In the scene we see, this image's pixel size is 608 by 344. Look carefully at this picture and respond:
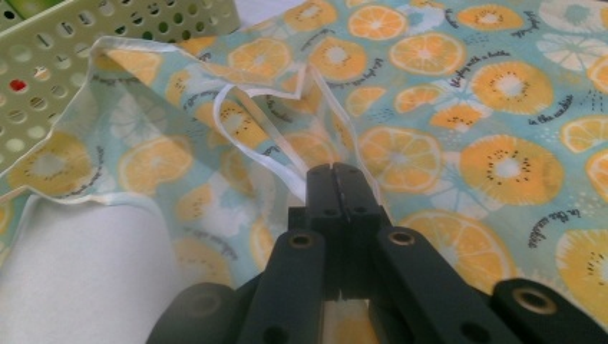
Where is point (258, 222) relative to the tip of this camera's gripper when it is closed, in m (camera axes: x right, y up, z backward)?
(-0.030, -0.018, -0.039)

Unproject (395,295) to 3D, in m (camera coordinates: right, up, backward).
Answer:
(0.018, -0.024, -0.061)

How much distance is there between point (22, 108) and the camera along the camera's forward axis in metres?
0.203

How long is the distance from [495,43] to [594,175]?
0.364 ft

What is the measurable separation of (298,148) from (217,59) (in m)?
0.119

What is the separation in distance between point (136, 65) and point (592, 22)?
297 millimetres

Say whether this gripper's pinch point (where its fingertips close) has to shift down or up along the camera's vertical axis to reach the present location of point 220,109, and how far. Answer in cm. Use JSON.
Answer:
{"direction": "up", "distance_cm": 4.1}

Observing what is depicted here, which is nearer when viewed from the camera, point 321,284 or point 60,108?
point 321,284

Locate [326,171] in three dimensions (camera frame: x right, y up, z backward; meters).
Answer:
(0.008, 0.000, -0.109)

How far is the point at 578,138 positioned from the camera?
162mm

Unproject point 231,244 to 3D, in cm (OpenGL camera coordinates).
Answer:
(-3.4, -3.5, -14.8)

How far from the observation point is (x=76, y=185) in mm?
195

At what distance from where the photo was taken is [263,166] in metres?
0.157

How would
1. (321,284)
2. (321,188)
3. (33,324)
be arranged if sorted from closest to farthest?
1. (321,284)
2. (321,188)
3. (33,324)

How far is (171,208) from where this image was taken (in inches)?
6.86

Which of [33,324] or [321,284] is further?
[33,324]

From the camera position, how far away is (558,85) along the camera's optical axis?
0.602 feet

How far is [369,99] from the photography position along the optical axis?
0.203m

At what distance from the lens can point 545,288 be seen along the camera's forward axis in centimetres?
5.7

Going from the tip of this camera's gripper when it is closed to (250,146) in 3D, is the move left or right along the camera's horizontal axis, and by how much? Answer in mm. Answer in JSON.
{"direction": "left", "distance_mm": 37}

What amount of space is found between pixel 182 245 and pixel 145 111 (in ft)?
0.327

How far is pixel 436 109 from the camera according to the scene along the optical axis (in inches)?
7.40

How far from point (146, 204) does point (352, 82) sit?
5.98 inches

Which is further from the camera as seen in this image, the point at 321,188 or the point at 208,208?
the point at 208,208

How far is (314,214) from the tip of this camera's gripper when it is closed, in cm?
3.4

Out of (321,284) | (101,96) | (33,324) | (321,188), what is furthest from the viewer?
(101,96)

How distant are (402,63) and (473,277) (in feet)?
0.515
